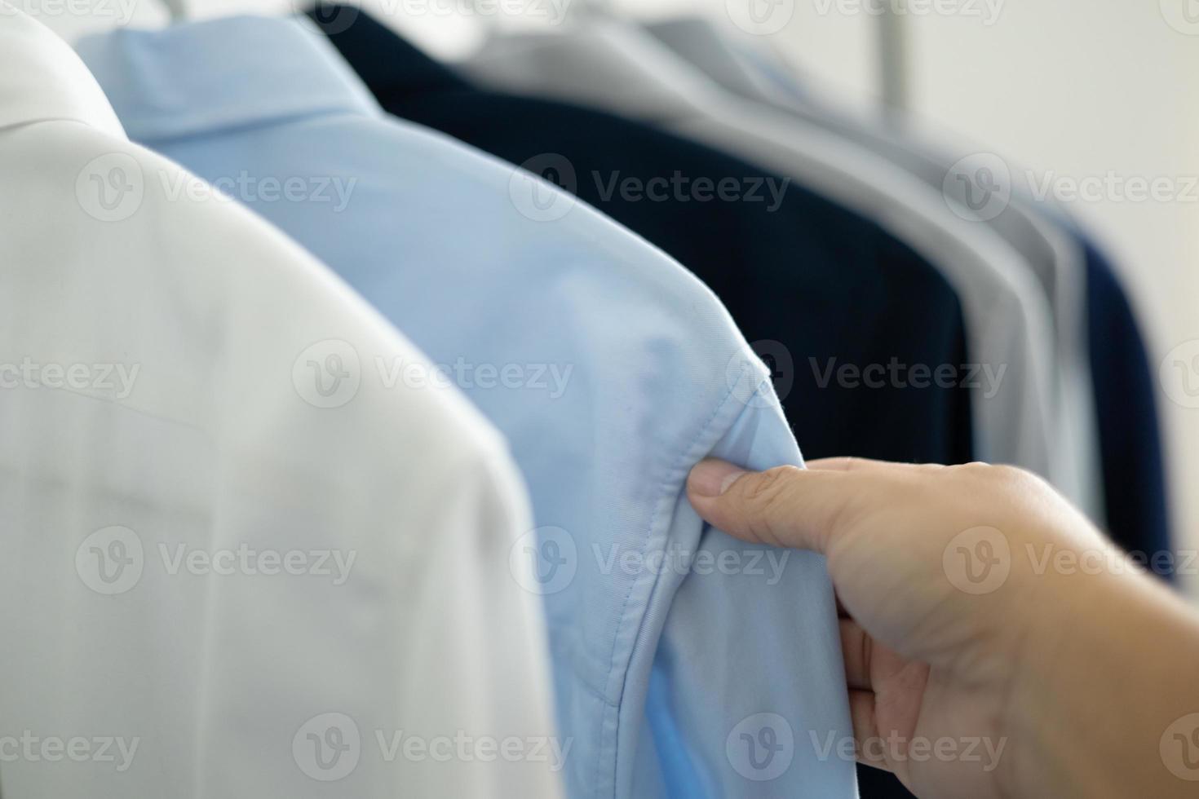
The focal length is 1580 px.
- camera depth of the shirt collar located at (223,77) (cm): 75.1
